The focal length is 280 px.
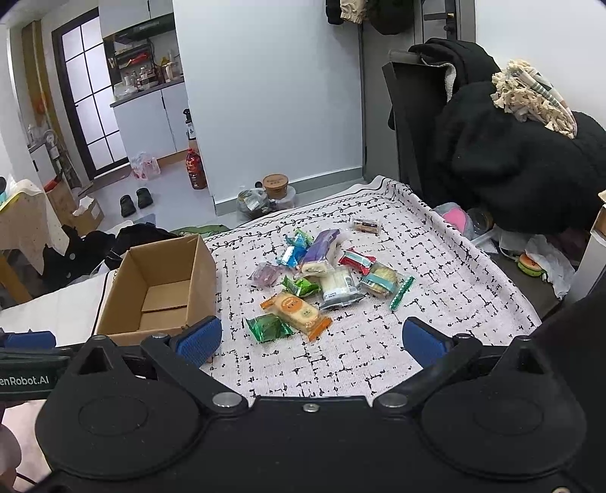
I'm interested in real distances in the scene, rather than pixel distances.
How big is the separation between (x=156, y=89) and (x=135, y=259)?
2.204 metres

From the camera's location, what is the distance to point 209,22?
919 mm

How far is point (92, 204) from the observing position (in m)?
1.528

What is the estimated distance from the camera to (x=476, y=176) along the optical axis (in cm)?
42.4

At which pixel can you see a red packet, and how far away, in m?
(356, 261), 0.453 m

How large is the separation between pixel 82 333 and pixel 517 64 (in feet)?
3.241

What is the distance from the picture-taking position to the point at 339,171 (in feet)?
5.367

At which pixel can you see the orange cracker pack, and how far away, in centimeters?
(297,312), 38.9 centimeters

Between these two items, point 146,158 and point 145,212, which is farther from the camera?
point 146,158

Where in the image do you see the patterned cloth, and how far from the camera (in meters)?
(341,364), 0.335 meters

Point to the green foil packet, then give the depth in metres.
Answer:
(267, 328), 0.369 metres

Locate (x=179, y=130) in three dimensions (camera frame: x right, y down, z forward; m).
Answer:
(-1.166, -1.050, 2.149)

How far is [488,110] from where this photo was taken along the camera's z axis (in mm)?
408

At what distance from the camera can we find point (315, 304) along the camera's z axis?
429mm

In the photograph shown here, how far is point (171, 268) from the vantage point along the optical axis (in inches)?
18.61

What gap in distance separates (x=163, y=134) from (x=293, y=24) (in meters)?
1.631

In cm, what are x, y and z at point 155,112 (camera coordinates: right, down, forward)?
(-134.5, -118.3, 197.2)

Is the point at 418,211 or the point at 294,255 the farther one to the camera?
the point at 418,211

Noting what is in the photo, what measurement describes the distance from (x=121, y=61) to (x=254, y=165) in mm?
2113

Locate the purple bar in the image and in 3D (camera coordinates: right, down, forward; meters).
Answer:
(320, 250), at (0.015, 0.001, 0.443)

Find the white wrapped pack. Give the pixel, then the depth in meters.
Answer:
[336,288], 0.411 meters

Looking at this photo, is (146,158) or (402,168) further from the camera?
(146,158)

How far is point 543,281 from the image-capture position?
40.8 centimetres
